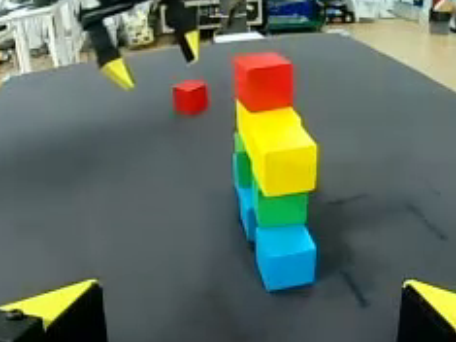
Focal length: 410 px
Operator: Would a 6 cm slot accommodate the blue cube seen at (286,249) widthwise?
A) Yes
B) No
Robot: A)
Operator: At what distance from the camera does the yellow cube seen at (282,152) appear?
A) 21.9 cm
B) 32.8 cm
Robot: A)
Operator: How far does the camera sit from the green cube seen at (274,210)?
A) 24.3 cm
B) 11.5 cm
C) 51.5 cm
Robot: A)
